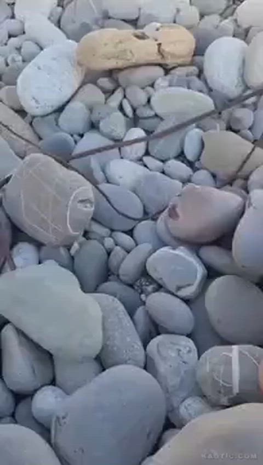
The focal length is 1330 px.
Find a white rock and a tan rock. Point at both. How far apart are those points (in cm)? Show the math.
White rock: pixel (50, 79), depth ≈ 254.1 cm
Tan rock: pixel (136, 48), depth ≈ 253.0 cm
Offset in the image plane ≈ 17.5 cm
Depth offset = 254.1 - 253.0 = 1.1 cm
Straight-line distance = √(offset in the image plane² + depth offset²) = √(17.5² + 1.1²) = 17.5 cm
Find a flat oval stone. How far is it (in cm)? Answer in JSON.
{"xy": [180, 102], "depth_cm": 249.4}
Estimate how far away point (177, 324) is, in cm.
214.5
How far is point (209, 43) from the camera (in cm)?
263.1
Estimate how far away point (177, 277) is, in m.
2.191
